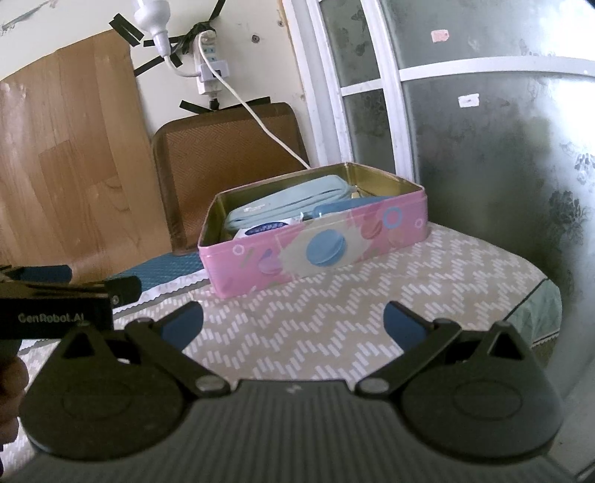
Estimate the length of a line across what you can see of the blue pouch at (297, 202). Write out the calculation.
Actual size ≈ 21.0 cm
Opposite edges: (225, 228), (348, 184)
Apparent size = √((348 - 225)² + (228 - 184)²) = 131 px
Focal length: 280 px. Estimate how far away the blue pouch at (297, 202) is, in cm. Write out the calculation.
Distance from the camera = focal length × actual size / apparent size = 280 × 21.0 / 131 = 44.9 cm
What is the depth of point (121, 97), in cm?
42.9
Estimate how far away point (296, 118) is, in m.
0.631
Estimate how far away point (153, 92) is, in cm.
47.0
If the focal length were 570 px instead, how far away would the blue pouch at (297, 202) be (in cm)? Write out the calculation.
Distance from the camera = focal length × actual size / apparent size = 570 × 21.0 / 131 = 91.4 cm
